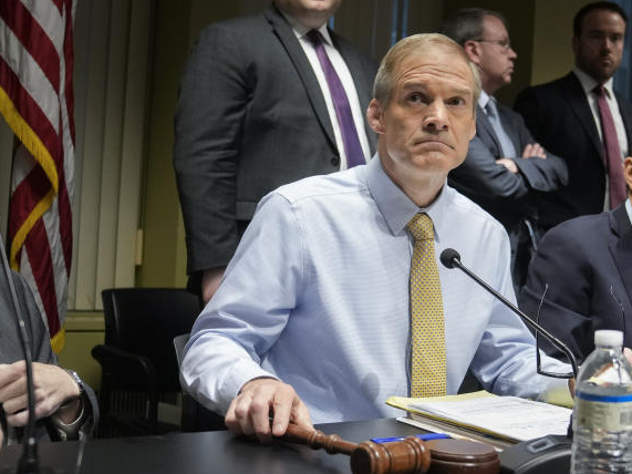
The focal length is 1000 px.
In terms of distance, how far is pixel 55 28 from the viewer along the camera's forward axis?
340 centimetres

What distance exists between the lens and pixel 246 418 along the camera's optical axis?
1333 millimetres

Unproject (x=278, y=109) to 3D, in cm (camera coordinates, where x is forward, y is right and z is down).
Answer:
(292, -11, -37)

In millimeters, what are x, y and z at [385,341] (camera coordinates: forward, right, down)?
(1785, 125, 187)

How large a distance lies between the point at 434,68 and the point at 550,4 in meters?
3.52

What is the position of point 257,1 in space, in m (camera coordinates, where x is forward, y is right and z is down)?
(4.76, -0.27, -1.10)

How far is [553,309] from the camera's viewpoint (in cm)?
237

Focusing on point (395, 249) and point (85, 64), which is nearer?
point (395, 249)

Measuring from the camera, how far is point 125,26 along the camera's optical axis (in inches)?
173

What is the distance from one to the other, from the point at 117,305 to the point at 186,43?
129cm

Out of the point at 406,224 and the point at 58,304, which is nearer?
the point at 406,224

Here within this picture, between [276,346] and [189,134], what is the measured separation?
118 cm

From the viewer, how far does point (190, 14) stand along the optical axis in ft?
14.0

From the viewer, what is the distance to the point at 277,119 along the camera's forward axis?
292cm

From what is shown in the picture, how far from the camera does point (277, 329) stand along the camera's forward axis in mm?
1776

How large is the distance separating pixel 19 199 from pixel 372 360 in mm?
1917

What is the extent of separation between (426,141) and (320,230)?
0.27 metres

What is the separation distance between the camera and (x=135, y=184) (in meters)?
4.44

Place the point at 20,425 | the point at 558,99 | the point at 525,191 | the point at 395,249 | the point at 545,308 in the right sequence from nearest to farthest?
the point at 20,425 → the point at 395,249 → the point at 545,308 → the point at 525,191 → the point at 558,99

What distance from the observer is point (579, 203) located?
395 cm

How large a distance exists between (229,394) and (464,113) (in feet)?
2.64

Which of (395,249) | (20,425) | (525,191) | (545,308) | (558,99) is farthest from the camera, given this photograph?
(558,99)
